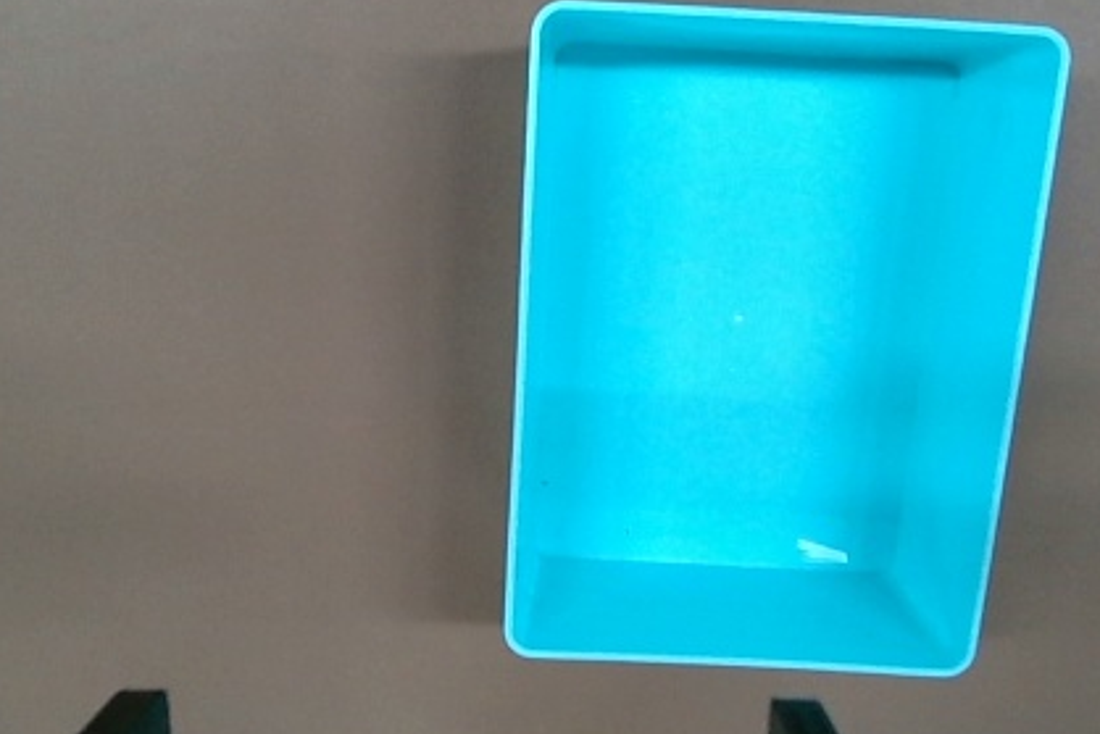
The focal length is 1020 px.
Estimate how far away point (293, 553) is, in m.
0.609
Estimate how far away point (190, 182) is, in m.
0.559
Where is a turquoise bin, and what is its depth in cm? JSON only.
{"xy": [788, 209], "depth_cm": 56.1}
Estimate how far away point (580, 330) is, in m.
0.578
